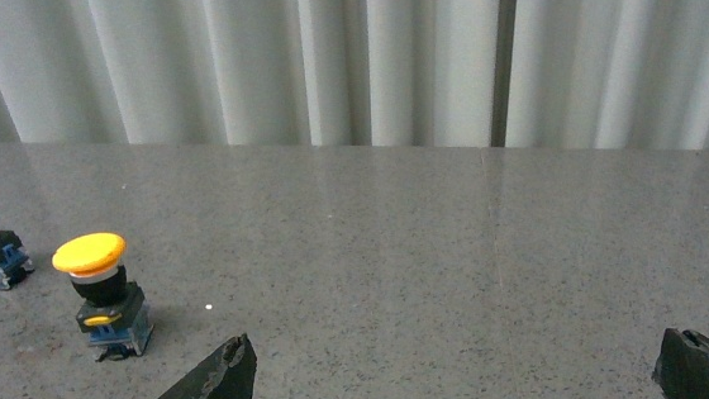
Looking at this frame, how far are the fingertips from the yellow cap at [89, 255], in centimeters? Just the number.
27.3
